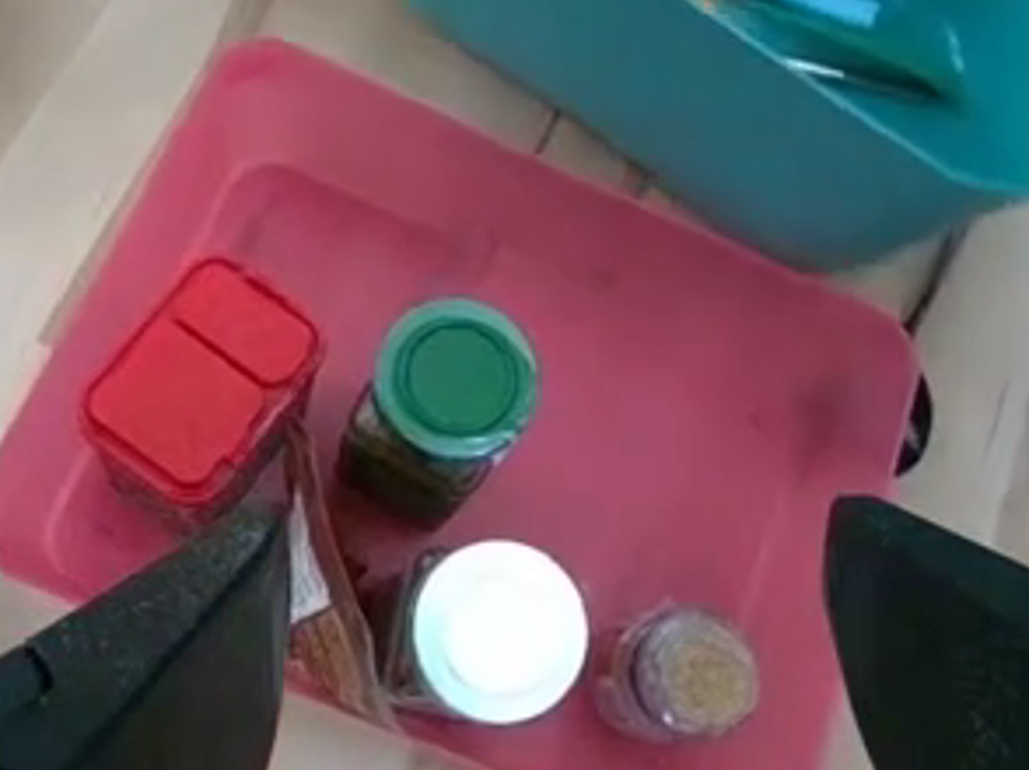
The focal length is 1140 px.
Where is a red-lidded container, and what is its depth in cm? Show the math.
Position in the image: (197, 393)
Edge pixels: (133, 337), (275, 450)
Size in the image = √((275 − 133)² + (450 − 337)²) = 181 px
Actual size ≈ 5.0 cm
Depth = focal length × actual size / size in the image = 1140 × 5.0 / 181 = 31.5 cm
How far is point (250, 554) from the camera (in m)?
0.09
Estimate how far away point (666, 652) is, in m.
0.34
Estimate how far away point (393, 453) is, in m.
0.32
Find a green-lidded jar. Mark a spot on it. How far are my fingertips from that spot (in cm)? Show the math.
Where the fingertips would meet: pixel (566, 545), depth ≈ 11.0 cm
Green-lidded jar: pixel (446, 404), depth ≈ 29.7 cm
Ahead = object depth − fingertip depth = 29.7 − 11.0 = 18.7 cm
Right of the fingertips ≈ -1.4 cm
Down from the fingertips ≈ -0.4 cm
Total distance = √(ahead² + right² + down²) = √(18.7² + (-1.4)² + (-0.4)²) = 18.8 cm
